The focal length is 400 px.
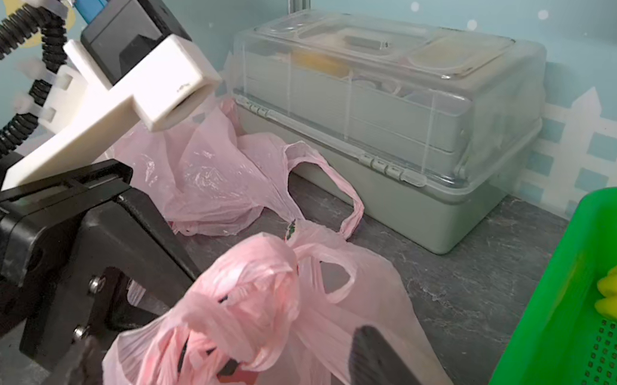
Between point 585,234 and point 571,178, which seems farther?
point 571,178

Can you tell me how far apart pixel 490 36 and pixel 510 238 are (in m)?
0.248

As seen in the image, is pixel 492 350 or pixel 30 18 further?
pixel 492 350

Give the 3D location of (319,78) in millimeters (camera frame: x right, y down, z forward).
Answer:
(11, -152, 570)

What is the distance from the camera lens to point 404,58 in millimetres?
524

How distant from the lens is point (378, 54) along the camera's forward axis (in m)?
0.539

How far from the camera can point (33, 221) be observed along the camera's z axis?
122 millimetres

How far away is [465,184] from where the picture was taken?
19.59 inches

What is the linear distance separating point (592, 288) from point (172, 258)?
0.523 metres

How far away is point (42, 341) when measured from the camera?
0.153 metres

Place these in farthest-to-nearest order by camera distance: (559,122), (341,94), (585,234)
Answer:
(559,122), (341,94), (585,234)

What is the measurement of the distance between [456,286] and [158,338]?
0.467 m

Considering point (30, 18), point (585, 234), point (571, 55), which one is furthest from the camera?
point (571, 55)

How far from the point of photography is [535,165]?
68.4 centimetres

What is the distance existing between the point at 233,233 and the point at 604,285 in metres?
0.424

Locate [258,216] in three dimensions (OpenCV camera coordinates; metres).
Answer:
(-0.081, 0.032, 0.615)

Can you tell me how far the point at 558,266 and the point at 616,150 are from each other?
0.261 m

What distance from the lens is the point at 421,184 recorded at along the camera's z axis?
50.8 cm

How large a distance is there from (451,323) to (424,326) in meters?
0.029

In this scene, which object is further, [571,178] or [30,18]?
[571,178]

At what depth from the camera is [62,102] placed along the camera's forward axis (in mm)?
145

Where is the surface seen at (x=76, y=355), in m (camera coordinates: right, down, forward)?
(-0.050, 0.033, 0.081)

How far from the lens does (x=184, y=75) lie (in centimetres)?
13.5
